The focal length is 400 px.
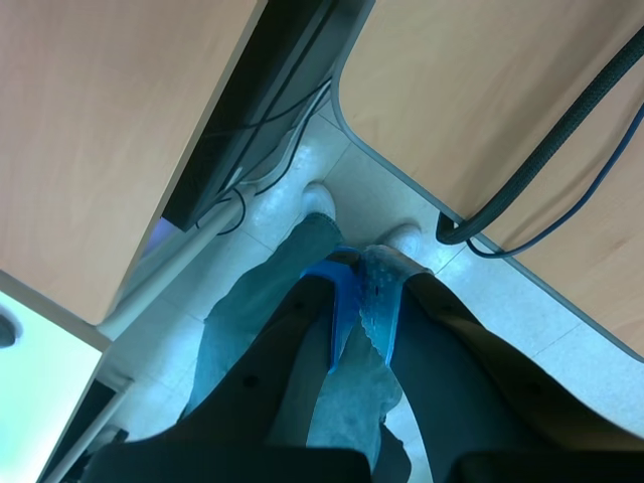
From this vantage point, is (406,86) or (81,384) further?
(81,384)

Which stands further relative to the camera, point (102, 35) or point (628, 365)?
point (628, 365)

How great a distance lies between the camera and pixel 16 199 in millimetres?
466

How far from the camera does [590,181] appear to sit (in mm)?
331

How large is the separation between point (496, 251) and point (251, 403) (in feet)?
1.176

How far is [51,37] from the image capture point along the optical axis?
376 mm

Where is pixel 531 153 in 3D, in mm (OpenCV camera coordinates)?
(164, -76, 311)

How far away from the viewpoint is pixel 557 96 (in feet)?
1.012

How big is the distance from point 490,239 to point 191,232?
2.128 feet

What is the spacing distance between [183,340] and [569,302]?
53.68 inches

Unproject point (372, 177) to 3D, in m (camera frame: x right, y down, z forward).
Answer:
(0.128, -0.194, 1.069)

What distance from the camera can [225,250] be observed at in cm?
125.6

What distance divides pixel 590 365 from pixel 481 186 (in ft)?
3.935

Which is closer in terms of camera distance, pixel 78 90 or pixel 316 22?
pixel 78 90

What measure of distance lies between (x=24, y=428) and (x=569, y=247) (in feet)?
2.883

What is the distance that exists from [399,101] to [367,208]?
781 millimetres

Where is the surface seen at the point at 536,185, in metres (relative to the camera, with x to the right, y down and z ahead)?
(0.184, -0.056, 0.342)

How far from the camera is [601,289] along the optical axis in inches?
14.69

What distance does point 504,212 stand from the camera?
0.358m

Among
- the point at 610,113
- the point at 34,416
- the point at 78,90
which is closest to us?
the point at 610,113

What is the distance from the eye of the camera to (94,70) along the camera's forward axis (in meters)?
0.383

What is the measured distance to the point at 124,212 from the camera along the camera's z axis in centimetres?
45.2

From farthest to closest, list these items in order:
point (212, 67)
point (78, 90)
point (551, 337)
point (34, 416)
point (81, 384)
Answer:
point (551, 337) → point (34, 416) → point (81, 384) → point (78, 90) → point (212, 67)
